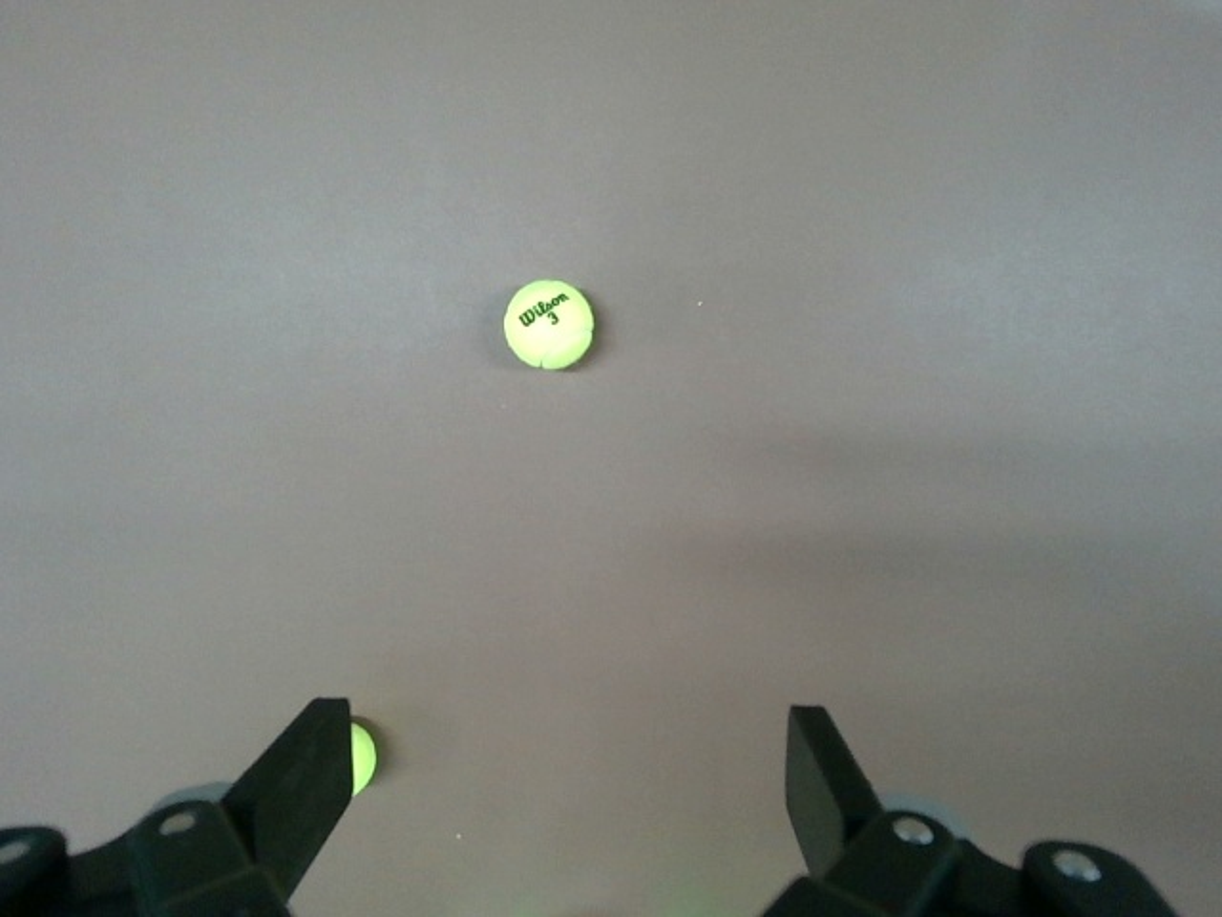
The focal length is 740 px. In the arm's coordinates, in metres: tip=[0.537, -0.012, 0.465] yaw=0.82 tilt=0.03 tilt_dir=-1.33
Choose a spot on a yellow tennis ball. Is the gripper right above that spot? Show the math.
Yellow tennis ball: pixel (547, 325)
Where the gripper would land: (616, 475)
Error right in the image ≈ -0.047 m
Error up in the image ≈ 0.123 m
Image right, in the arm's axes = (cos(yaw), sin(yaw)) = (cos(0.82), sin(0.82)) = (0.682, 0.731)
Image up, in the arm's axes = (-sin(yaw), cos(yaw)) = (-0.731, 0.682)
Move = error right * image right + error up * image up = -0.047 * (0.682, 0.731) + 0.123 * (-0.731, 0.682) = (-0.122, 0.050) m
Goal = tip + move = (0.537, -0.012) + (-0.122, 0.050) = (0.415, 0.038) m
Length of the move = sqrt((-0.122)^2 + 0.050^2) = 0.132 m
Lined up (within 0.02 m)? 0.132 >= 0.02, so no
